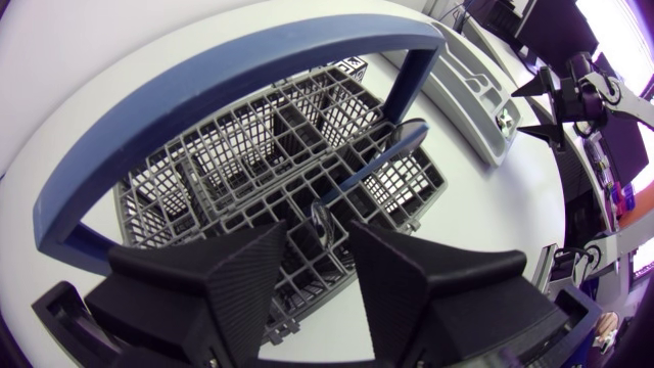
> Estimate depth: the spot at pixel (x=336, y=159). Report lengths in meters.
0.155 m
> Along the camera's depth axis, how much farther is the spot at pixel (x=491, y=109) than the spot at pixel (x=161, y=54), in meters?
0.065 m
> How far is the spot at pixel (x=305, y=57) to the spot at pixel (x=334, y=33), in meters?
0.014 m
